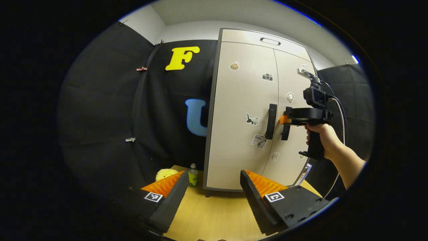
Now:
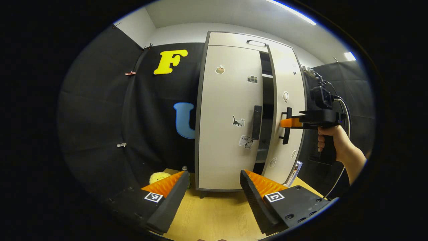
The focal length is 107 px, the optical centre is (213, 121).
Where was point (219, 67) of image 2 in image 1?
[233, 63]
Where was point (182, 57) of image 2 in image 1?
[194, 54]
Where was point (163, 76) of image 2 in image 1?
[175, 72]
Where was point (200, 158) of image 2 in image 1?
[210, 156]
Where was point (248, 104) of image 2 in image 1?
[263, 102]
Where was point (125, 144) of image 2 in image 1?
[134, 139]
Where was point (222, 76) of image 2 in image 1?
[236, 72]
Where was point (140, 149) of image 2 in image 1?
[149, 145]
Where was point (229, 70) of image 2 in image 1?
[243, 67]
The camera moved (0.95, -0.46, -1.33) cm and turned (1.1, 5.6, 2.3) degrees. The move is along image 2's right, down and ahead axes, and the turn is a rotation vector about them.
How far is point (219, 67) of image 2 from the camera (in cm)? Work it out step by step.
Same point in image 1: (233, 63)
Lens distortion: too large to triangulate
Depth by eye ~ 40.6 cm
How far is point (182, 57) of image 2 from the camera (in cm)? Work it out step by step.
Same point in image 1: (194, 54)
Lens distortion: too large to triangulate
Depth by eye ~ 77.2 cm
